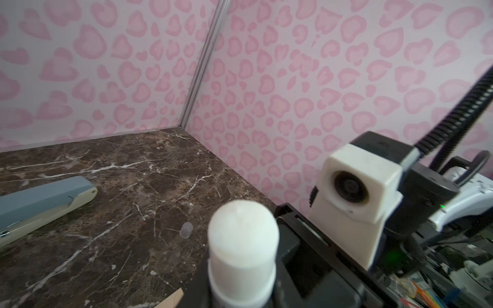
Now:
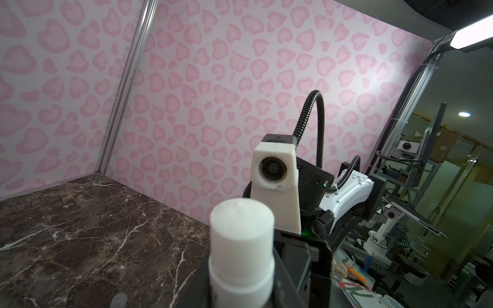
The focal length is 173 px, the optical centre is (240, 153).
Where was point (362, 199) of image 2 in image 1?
[475, 212]
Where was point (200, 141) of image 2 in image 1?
[267, 111]
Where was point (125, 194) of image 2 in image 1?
[198, 148]
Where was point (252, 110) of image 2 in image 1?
[332, 81]
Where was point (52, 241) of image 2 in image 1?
[149, 171]
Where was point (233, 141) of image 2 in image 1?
[302, 115]
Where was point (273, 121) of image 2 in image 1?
[357, 96]
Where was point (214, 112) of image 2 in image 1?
[286, 81]
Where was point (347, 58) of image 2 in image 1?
out of view
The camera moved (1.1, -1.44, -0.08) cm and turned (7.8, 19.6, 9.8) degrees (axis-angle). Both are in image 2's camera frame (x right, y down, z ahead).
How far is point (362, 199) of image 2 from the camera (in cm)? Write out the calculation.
Same point in image 1: (475, 212)
Lens distortion: small
Without the rotation = (475, 212) rotated by (-7.8, -19.6, -9.8) degrees = (367, 191)
Parallax in y = 191 - 199 = -8 px, too small to triangulate
Estimated depth ≈ 35.8 cm
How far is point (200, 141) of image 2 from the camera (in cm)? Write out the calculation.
Same point in image 1: (267, 111)
Lens distortion: small
Without the rotation = (267, 111) rotated by (-7.8, -19.6, -9.8) degrees = (202, 136)
Parallax in y = 136 - 141 = -5 px, too small to triangulate
Estimated depth ≈ 72.6 cm
